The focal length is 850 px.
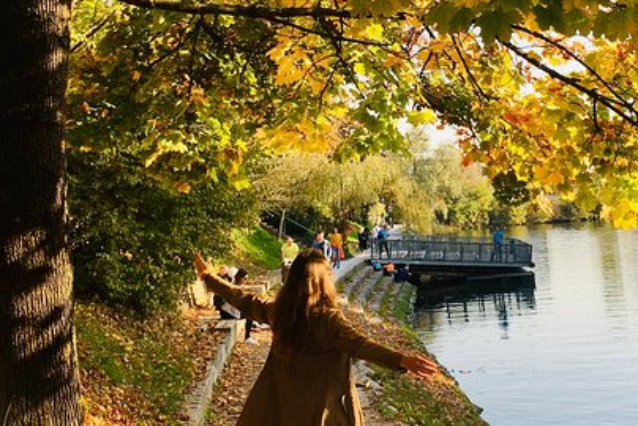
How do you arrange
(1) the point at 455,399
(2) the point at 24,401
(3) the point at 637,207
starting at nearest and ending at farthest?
1. (2) the point at 24,401
2. (3) the point at 637,207
3. (1) the point at 455,399

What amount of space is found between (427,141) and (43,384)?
52095 millimetres

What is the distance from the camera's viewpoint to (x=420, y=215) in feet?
155

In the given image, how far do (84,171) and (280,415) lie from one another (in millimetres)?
9598

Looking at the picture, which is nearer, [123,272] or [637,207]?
[637,207]

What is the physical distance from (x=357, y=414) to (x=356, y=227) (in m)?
49.5

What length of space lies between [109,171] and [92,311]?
212 centimetres

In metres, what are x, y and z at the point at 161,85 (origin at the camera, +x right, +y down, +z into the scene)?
(-1.38, -1.12, 7.72)

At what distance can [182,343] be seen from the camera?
14.4 metres

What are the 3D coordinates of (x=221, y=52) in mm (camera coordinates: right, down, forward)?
(-844, -1404, 7648)

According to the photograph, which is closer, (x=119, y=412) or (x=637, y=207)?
(x=637, y=207)

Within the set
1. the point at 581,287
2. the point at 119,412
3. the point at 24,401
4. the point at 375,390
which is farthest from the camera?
the point at 581,287

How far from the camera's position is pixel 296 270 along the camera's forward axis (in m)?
4.09

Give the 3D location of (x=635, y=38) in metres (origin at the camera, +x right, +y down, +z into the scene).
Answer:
(1.14, -0.63, 3.00)

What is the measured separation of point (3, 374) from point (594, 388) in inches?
661

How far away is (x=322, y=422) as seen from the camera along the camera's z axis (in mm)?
3987

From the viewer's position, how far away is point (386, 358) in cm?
373

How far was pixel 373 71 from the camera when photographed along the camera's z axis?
6.27 meters

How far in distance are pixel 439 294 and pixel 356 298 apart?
14.9m

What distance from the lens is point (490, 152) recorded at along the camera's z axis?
647cm

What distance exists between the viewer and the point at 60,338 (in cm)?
421

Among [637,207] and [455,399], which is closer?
[637,207]

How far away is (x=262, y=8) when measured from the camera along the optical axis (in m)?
5.57
